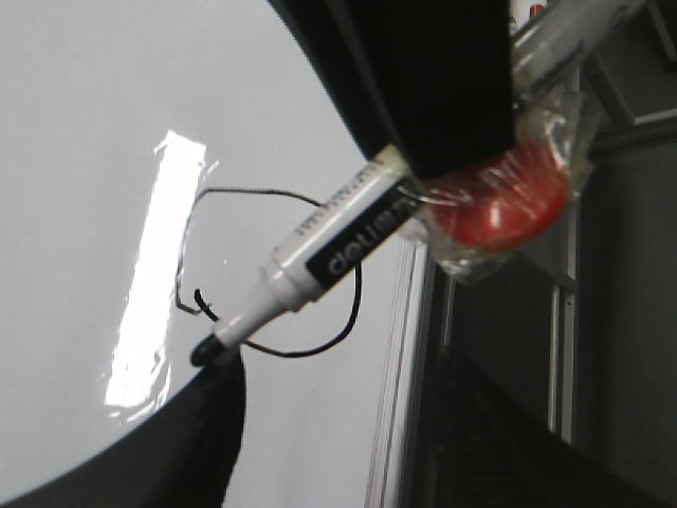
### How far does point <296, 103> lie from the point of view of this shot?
42.0 cm.

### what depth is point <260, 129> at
41.2 cm.

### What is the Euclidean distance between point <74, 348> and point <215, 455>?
31.2 cm.

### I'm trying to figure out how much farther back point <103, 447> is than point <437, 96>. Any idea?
24.0 cm.

